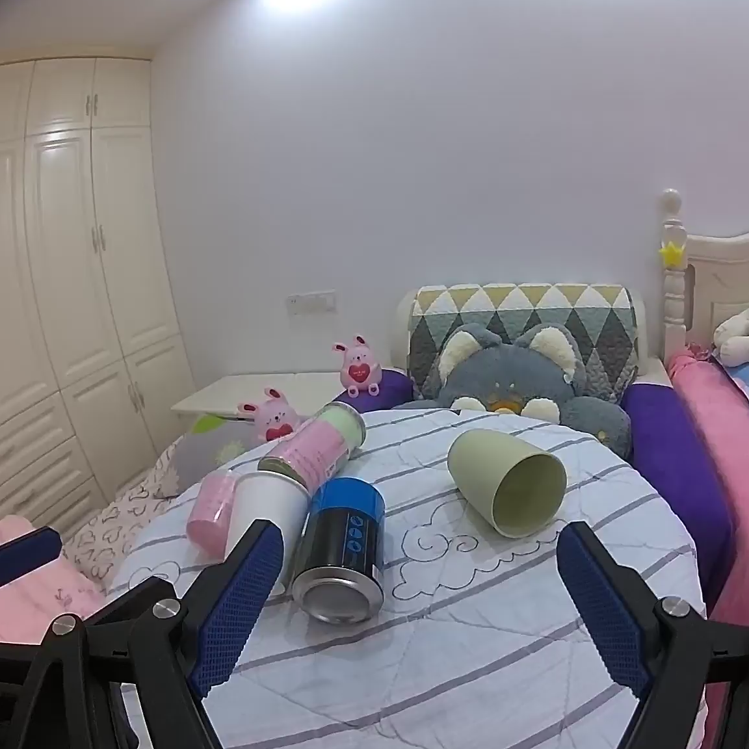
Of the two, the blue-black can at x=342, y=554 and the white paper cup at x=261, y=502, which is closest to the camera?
the blue-black can
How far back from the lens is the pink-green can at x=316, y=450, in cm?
approximately 41.8 cm
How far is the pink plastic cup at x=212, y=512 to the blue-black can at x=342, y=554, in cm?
approximately 15.8 cm
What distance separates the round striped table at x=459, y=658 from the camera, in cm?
approximately 22.9 cm
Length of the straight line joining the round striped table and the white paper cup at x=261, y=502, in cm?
approximately 19.4 cm
